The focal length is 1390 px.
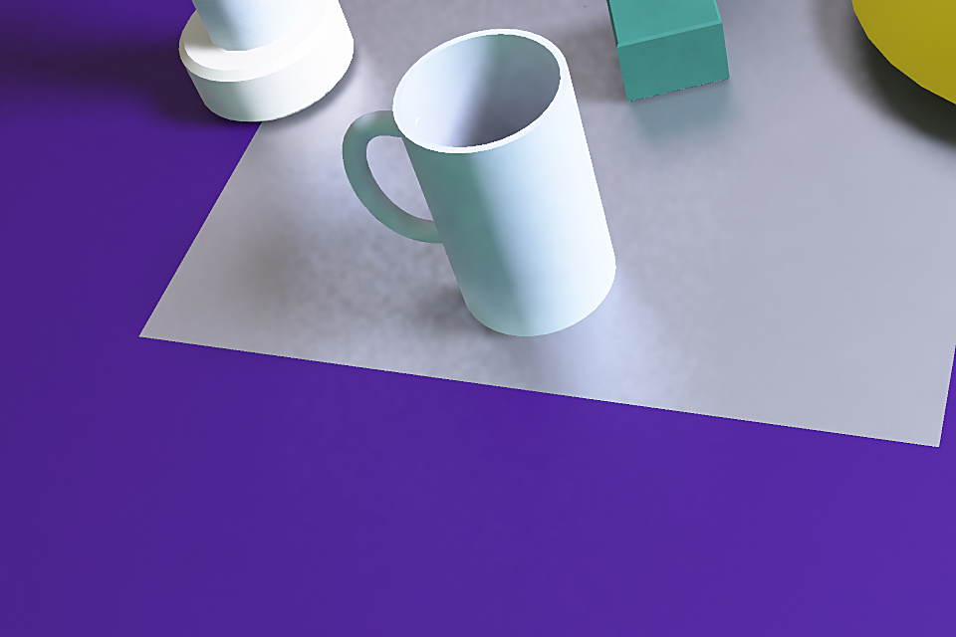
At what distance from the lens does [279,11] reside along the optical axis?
681 millimetres

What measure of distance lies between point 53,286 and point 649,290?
28.9cm

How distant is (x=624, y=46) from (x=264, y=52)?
182mm

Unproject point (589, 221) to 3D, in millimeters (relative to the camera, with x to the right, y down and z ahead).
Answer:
(44, -38, 547)

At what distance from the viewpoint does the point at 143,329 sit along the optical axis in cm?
63.2

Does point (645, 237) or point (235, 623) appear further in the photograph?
point (645, 237)

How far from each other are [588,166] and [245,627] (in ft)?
0.72

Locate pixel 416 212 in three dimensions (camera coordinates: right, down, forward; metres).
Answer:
(-0.028, -0.049, 0.638)

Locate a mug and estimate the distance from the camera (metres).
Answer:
(502, 191), 0.510 metres

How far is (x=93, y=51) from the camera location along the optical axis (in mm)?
782

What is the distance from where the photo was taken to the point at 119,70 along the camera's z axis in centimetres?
76.4

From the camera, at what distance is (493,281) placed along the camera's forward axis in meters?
0.55

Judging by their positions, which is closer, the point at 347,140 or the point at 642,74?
the point at 347,140

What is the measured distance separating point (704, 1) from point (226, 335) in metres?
0.26

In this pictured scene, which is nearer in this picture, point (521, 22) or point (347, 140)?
point (347, 140)

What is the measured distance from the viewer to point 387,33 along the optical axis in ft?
2.39

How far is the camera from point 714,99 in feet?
2.09

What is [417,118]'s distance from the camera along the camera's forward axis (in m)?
0.54
